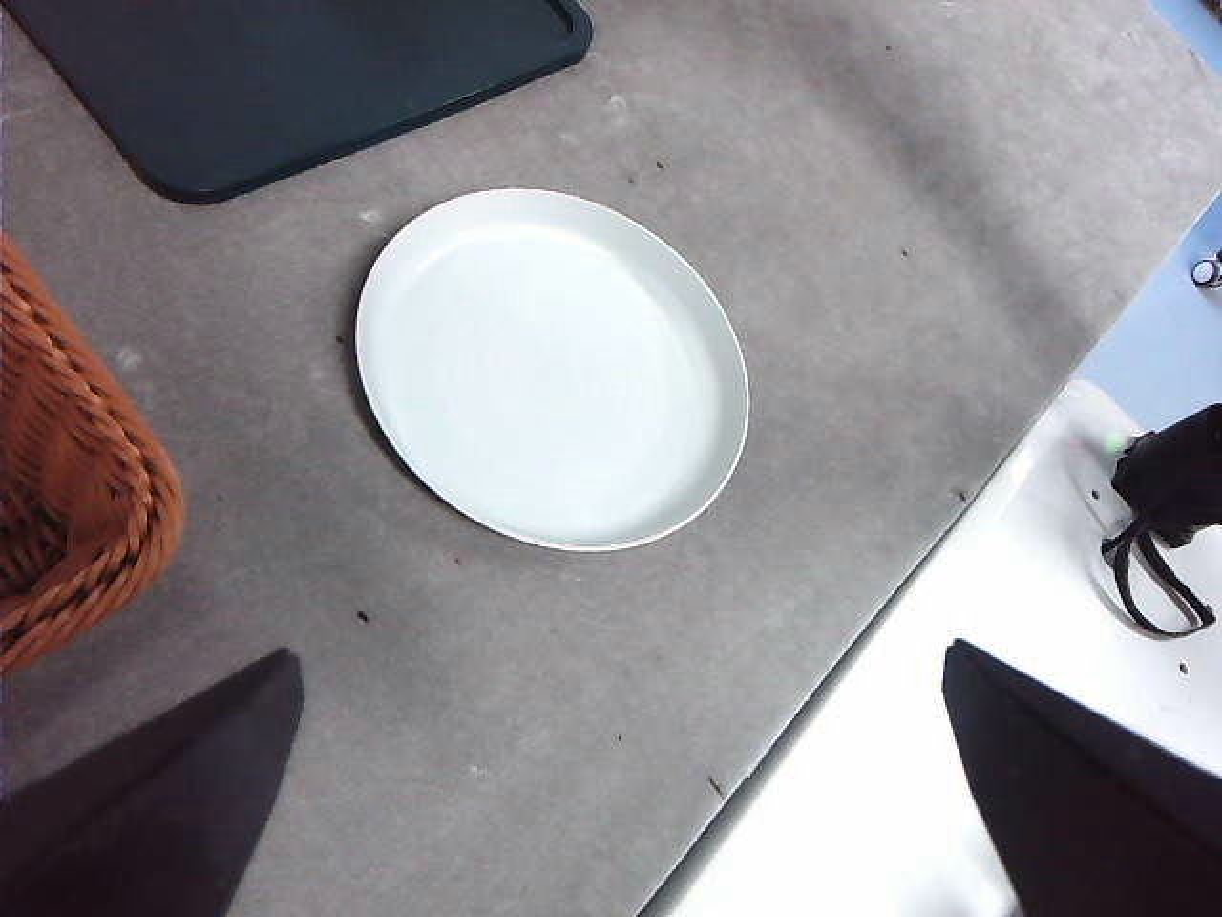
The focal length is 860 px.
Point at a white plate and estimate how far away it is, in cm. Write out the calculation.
Pixel: (554, 373)
Edge pixels: (368, 277), (735, 461)
Apparent size = sqrt((735 - 368)**2 + (461 - 277)**2) = 411 px
Physical size ~ 18.8 cm
Distance from the camera = focal length * physical size / apparent size = 860 * 18.8 / 411 = 39.3 cm
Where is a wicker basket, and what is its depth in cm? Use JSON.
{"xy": [90, 491], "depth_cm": 28.0}
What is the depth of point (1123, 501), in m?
0.529
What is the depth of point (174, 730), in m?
0.097
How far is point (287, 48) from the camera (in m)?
0.429
